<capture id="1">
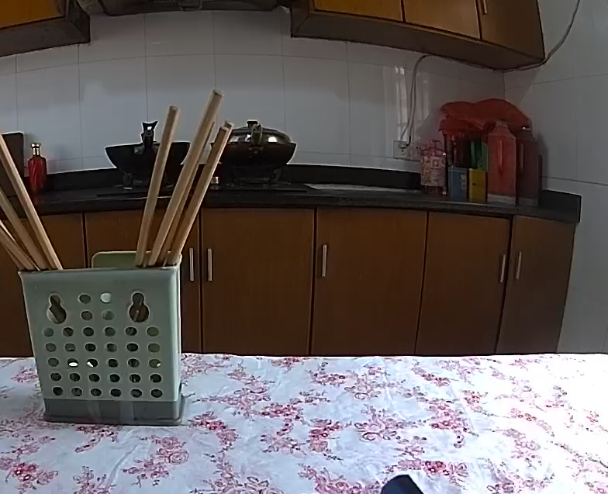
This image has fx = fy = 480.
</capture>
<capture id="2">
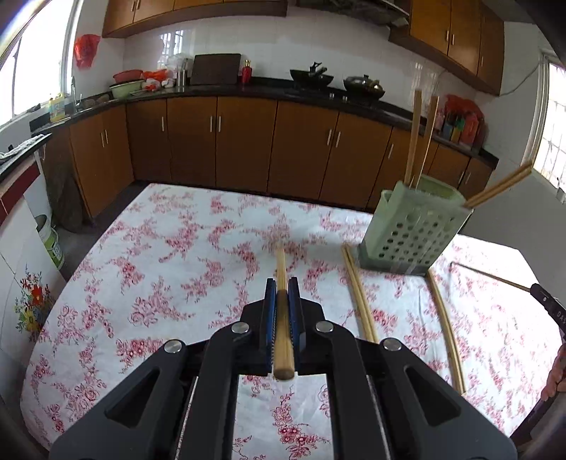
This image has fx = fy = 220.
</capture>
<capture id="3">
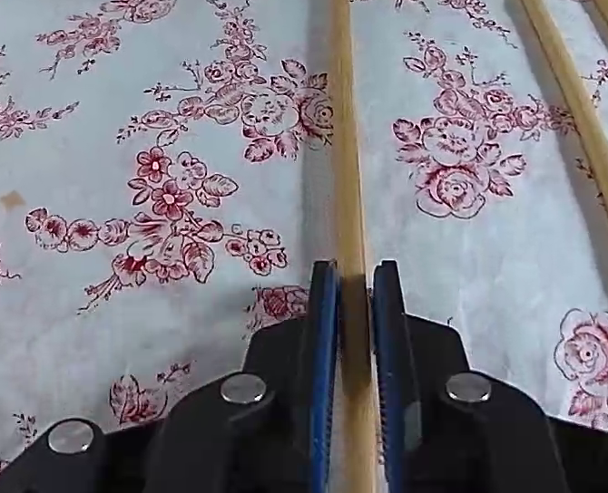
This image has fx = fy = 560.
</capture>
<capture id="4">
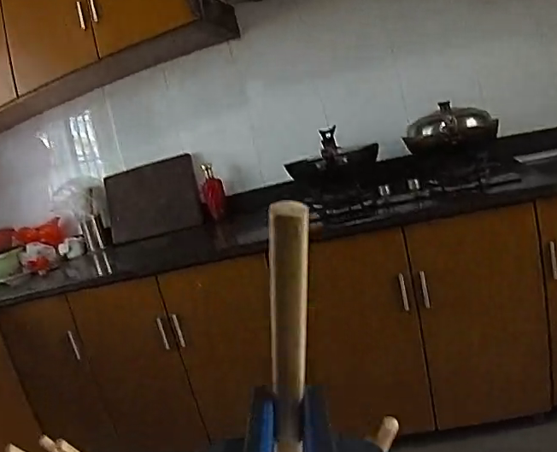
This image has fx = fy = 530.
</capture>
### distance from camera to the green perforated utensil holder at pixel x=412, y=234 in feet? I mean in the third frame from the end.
Maybe 0.8 feet.

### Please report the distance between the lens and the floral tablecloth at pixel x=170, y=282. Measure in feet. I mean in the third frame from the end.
Maybe 0.8 feet.

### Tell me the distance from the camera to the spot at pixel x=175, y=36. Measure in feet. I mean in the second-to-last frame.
The depth is 0.6 feet.

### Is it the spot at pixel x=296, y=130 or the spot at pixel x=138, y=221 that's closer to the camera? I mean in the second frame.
The spot at pixel x=138, y=221 is closer to the camera.

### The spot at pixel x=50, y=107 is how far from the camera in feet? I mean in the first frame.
Roughly 6.0 feet from the viewpoint.

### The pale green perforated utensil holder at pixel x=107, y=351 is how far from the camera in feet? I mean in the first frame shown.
Depth: 1.2 feet.

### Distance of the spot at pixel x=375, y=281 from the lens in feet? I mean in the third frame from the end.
Maybe 0.9 feet.

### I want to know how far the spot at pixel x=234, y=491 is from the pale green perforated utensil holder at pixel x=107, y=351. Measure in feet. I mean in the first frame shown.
Roughly 0.5 feet.

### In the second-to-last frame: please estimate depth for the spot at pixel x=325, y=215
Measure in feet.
Its depth is about 0.5 feet.

